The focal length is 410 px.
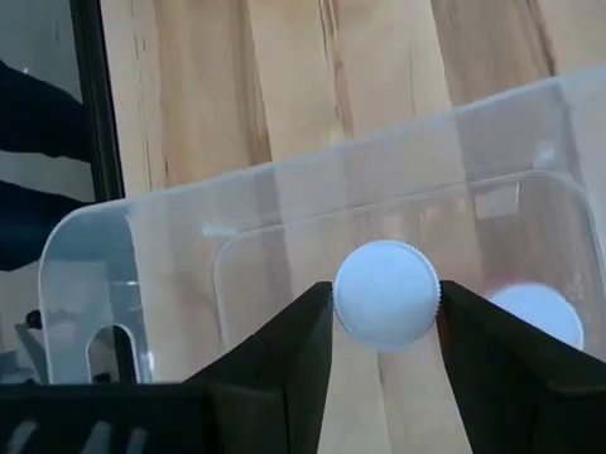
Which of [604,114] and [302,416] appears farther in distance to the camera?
[604,114]

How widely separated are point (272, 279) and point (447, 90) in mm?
119

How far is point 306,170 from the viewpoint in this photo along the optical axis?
0.646 ft

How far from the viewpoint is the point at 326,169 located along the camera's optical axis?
19.2cm

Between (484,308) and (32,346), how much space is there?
1.641m

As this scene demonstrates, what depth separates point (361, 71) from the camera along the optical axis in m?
0.186

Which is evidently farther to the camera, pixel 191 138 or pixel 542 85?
pixel 191 138

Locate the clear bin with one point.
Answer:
(90, 240)

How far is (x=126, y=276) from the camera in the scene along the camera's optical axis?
0.795ft

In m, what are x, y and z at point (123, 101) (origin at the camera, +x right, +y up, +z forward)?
(-0.101, 0.072, 0.246)

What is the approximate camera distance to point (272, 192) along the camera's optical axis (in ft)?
0.671

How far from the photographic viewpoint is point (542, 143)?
0.153 m

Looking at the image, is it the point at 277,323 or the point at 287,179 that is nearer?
the point at 277,323

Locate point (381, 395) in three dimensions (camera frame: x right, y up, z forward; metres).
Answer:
(0.035, -0.075, 0.179)

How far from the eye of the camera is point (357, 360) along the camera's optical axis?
184 millimetres

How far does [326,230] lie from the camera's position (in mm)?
192

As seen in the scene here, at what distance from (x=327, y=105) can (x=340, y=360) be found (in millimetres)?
119
